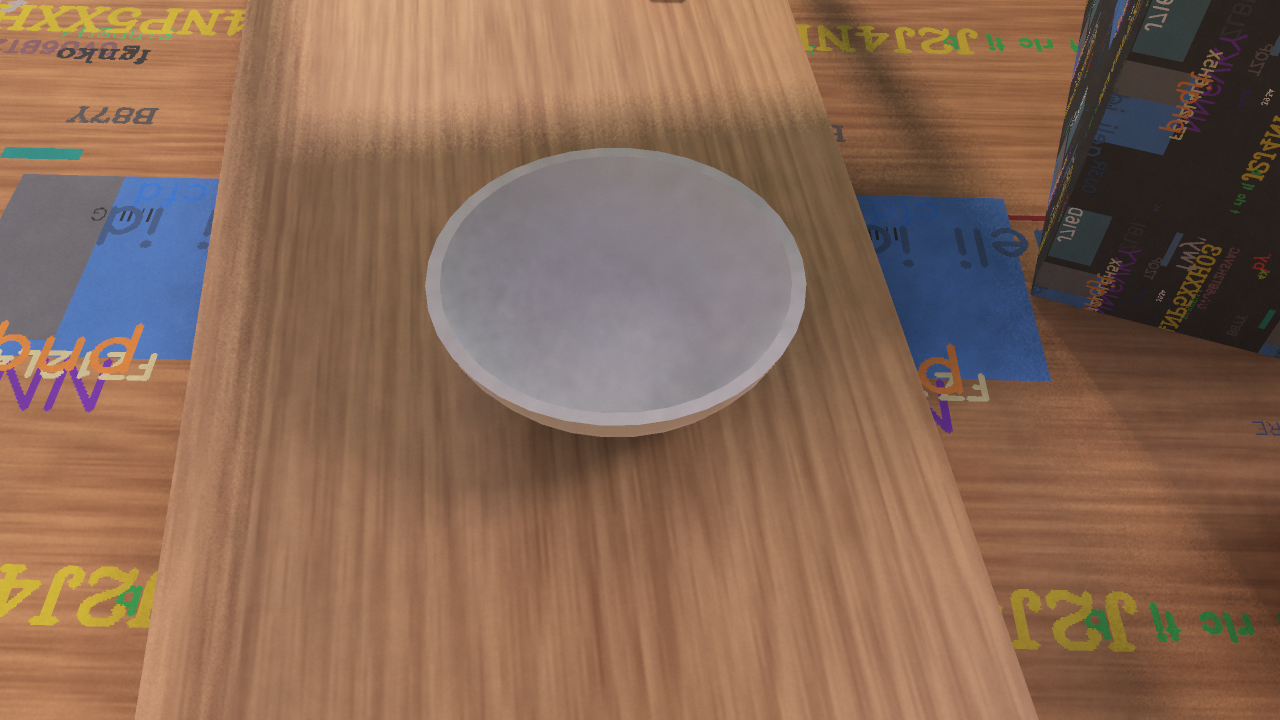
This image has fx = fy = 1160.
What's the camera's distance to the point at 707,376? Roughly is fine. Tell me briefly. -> About 25 cm from the camera.
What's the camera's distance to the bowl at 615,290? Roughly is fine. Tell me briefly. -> About 27 cm from the camera.
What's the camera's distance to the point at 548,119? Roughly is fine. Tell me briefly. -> About 32 cm from the camera.
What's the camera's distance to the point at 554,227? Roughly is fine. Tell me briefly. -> About 27 cm from the camera.
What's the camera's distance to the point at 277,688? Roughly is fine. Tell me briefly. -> About 21 cm from the camera.
